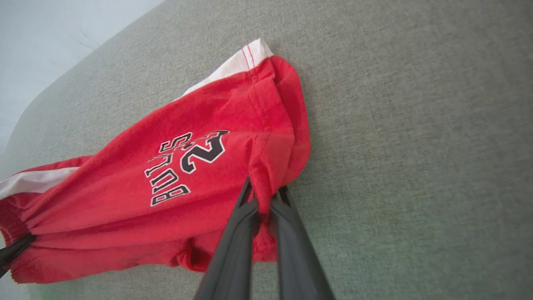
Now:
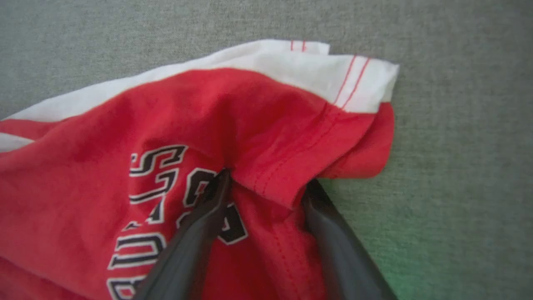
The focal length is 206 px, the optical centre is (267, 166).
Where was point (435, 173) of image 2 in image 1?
[314, 116]
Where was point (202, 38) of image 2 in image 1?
[181, 89]
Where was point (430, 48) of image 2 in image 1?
[299, 54]
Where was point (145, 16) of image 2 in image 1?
[151, 87]
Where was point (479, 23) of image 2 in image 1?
[325, 30]
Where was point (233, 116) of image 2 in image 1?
[195, 118]
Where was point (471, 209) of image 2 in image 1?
[340, 129]
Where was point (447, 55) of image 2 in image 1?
[309, 53]
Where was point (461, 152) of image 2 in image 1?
[326, 100]
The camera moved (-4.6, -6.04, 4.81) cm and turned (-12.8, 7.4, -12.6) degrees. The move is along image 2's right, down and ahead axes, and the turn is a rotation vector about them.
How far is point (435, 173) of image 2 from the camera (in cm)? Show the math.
Match in image 1: (314, 116)
Lens distortion: small
With the camera's turn undone = (314, 116) rotated by (12.8, -7.4, 12.6) degrees = (305, 75)
Disparity in x = 305 − 435 = -130 px
Pixels from centre = 305 − 267 = 38 px
Depth = (focal length × move right − pixels from centre × move ahead) ÷ disparity = (206 × (-4.6) − 38 × 4.81) ÷ (-130) = (-947.6 − 182.78) ÷ (-130) = -1130.38 ÷ (-130) = 8.7 cm
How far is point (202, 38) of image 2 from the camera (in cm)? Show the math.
Match in image 1: (181, 89)
Lens distortion: small
With the camera's turn undone = (181, 89) rotated by (12.8, -7.4, 12.6) degrees = (162, -2)
Disparity in x = 162 − 202 = -40 px
Pixels from centre = 162 − 267 = -105 px
Depth = (focal length × move right − pixels from centre × move ahead) ÷ disparity = (206 × (-4.6) − (-105) × 4.81) ÷ (-40) = (-947.6 − (-505.05)) ÷ (-40) = -442.55 ÷ (-40) = 11.1 cm
